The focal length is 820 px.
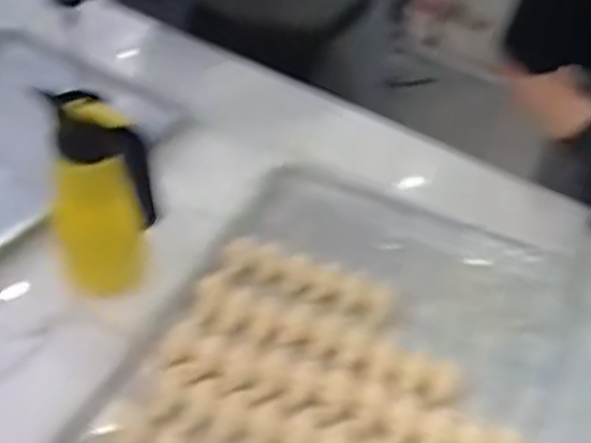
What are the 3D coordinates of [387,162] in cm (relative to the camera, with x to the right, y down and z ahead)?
(14.4, -9.3, 129.1)

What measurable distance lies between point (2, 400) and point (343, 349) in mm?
375

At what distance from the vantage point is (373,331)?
882 mm

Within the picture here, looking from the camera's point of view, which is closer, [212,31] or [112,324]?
[112,324]

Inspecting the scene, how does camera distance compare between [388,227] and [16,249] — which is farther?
[388,227]

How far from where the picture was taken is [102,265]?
3.031 ft

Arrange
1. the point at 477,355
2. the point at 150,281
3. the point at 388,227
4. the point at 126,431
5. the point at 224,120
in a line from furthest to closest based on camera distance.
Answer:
the point at 224,120, the point at 388,227, the point at 150,281, the point at 477,355, the point at 126,431

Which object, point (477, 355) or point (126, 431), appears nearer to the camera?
point (126, 431)

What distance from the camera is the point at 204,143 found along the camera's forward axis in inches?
44.99

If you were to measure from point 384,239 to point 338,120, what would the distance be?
0.315 m

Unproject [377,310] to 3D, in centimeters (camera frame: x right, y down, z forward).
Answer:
(8.9, 9.7, 90.6)

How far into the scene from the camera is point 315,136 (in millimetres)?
1260

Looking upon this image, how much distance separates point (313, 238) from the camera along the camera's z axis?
1.014 m

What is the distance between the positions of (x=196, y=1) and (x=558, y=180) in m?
0.617

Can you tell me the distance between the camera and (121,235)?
3.008ft

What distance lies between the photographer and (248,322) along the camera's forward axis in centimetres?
88.8

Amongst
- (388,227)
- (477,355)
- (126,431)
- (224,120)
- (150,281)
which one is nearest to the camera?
(126,431)

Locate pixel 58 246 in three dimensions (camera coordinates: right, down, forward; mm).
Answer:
(-270, 28, 919)

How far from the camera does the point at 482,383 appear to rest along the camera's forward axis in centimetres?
83.4

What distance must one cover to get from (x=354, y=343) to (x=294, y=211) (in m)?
0.216

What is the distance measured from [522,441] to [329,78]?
2.604 feet

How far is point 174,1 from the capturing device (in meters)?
1.296

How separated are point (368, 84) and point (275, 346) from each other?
77.9 cm
